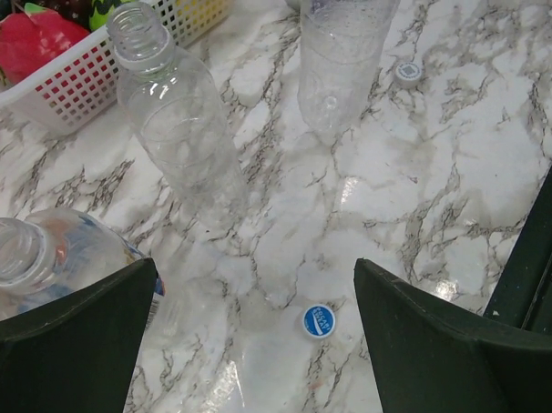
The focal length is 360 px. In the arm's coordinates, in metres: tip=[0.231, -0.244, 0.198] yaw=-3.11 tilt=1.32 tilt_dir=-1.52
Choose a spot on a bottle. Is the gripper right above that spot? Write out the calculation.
Bottle: at (169, 100)
Going straight down, the gripper lands at: (277, 332)
Gap right in the picture ≈ -0.053 m
Gap up in the picture ≈ 0.109 m
Picture right, in the arm's axes = (cos(yaw), sin(yaw)) = (cos(-3.11), sin(-3.11)) = (-1.000, -0.032)
Picture up, in the arm's axes = (-sin(yaw), cos(yaw)) = (0.032, -1.000)
Move = gap right × picture right + gap up × picture up = -0.053 × (-1.000, -0.032) + 0.109 × (0.032, -1.000) = (0.056, -0.107) m
Target = tip + move = (0.231, -0.244) + (0.056, -0.107) = (0.287, -0.351) m
Distance to move = √(0.056² + (-0.107)²) = 0.121 m
Lined up (within 0.02 m)? 0.121 ≥ 0.02, so no
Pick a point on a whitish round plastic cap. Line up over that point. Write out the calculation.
Whitish round plastic cap: at (408, 72)
Going straight down, the gripper lands at: (277, 332)
Gap right in the picture ≈ 0.154 m
Gap up in the picture ≈ 0.279 m
Picture right, in the arm's axes = (cos(yaw), sin(yaw)) = (cos(-3.11), sin(-3.11)) = (-1.000, -0.032)
Picture up, in the arm's axes = (-sin(yaw), cos(yaw)) = (0.032, -1.000)
Move = gap right × picture right + gap up × picture up = 0.154 × (-1.000, -0.032) + 0.279 × (0.032, -1.000) = (-0.145, -0.284) m
Target = tip + move = (0.231, -0.244) + (-0.145, -0.284) = (0.086, -0.528) m
Distance to move = √((-0.145)² + (-0.284)²) = 0.319 m
Lined up to begin with (within 0.02 m)? 0.319 ≥ 0.02, so no
